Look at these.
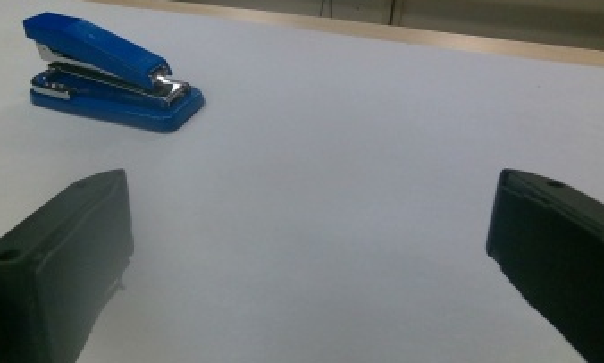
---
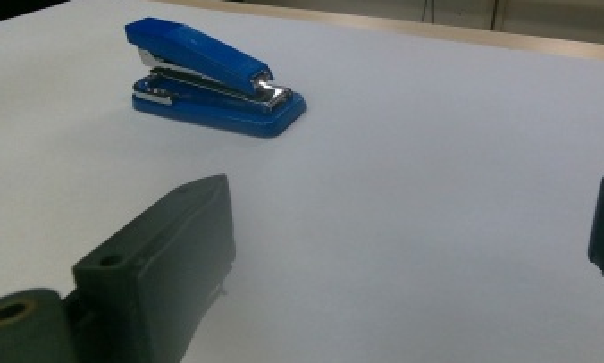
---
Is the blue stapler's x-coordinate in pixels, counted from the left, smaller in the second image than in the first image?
No
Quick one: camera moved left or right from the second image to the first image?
Right
